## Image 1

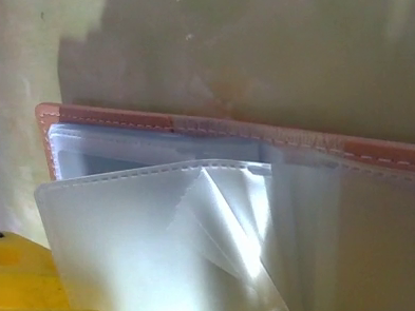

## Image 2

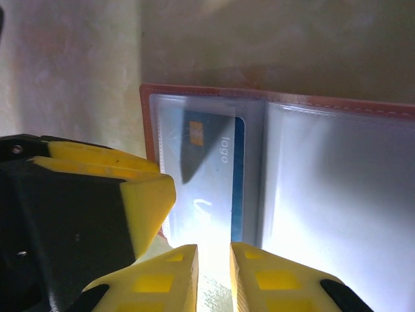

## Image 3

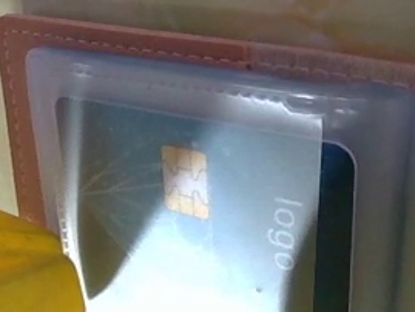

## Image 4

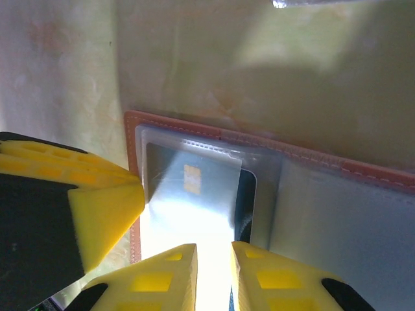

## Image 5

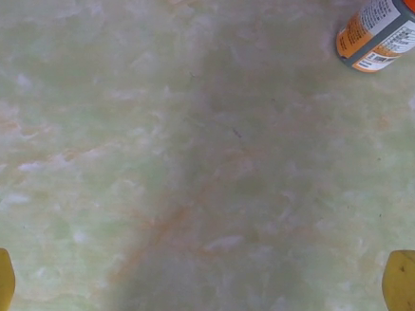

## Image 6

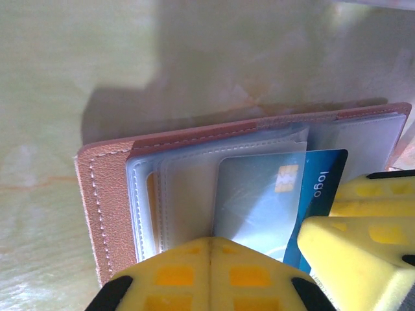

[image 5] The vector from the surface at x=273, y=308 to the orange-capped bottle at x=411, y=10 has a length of 234 millimetres.
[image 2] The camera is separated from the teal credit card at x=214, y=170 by 120 millimetres.
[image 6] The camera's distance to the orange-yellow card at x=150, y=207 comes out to 80 millimetres.
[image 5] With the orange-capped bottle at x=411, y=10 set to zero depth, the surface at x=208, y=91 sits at 61 millimetres.
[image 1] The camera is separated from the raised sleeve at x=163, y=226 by 96 millimetres.
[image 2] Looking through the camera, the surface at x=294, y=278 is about 67 millimetres away.
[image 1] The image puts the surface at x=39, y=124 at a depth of 145 millimetres.
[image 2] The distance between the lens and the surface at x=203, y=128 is 119 millimetres.
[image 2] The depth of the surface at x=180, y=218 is 145 millimetres.
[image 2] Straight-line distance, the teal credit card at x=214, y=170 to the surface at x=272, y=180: 27 millimetres.
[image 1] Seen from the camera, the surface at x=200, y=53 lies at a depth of 91 millimetres.
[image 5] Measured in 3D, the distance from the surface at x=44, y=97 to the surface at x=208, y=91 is 134 millimetres.
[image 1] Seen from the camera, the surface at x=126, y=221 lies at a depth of 97 millimetres.
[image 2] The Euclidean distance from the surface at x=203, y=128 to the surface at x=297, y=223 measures 59 millimetres.
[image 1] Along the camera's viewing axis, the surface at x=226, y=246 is 91 millimetres out.
